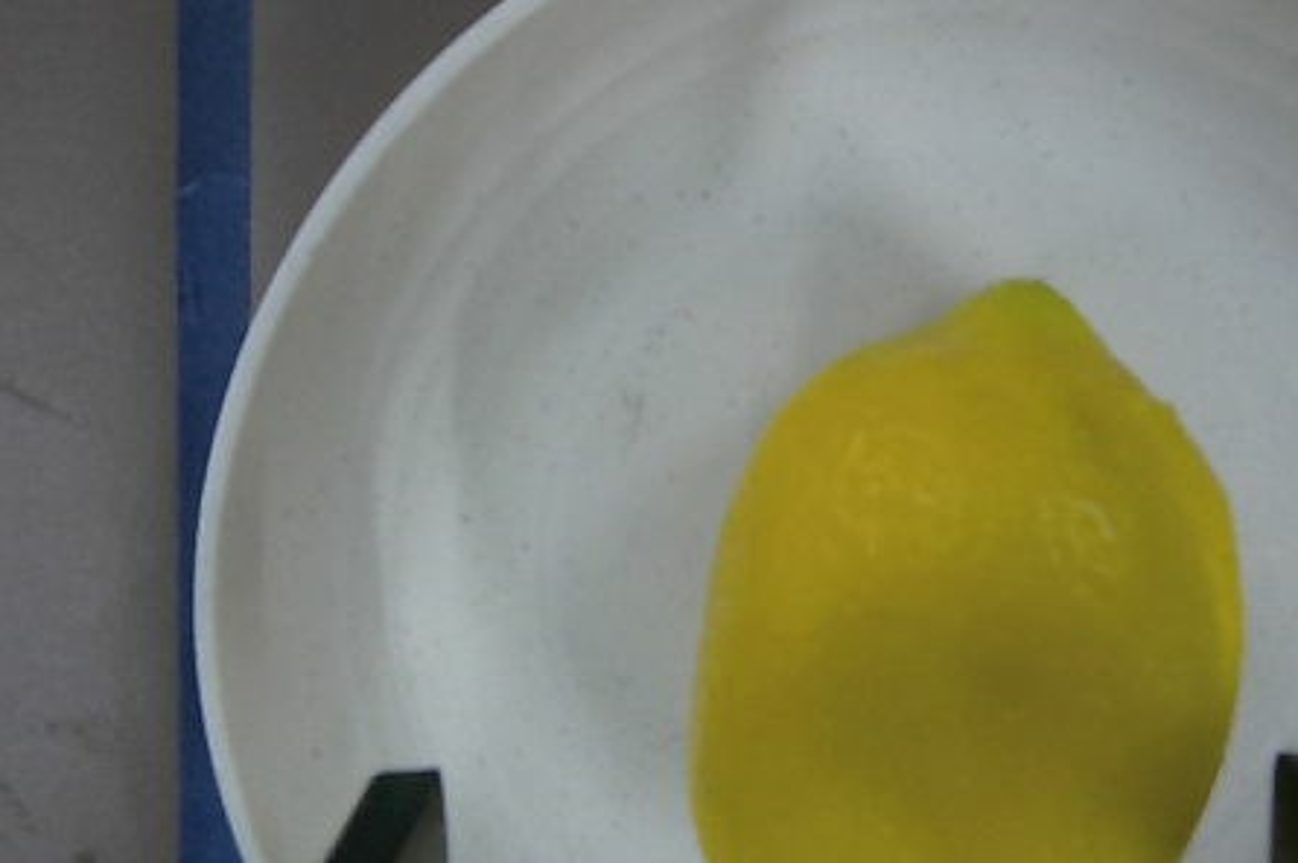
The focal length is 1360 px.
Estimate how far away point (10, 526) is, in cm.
19.4
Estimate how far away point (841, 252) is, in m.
0.186
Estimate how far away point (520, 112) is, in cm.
16.9
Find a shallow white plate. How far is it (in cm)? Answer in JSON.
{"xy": [541, 333], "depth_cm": 18.5}
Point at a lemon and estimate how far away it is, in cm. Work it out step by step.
Pixel: (972, 651)
Endpoints: (701, 641), (1244, 641)
Span in pixels = 1244 - 701 = 543 px
Real span ≈ 5.9 cm
Depth = focal length · real span / span in pixels = 1360 · 5.9 / 543 = 14.8 cm
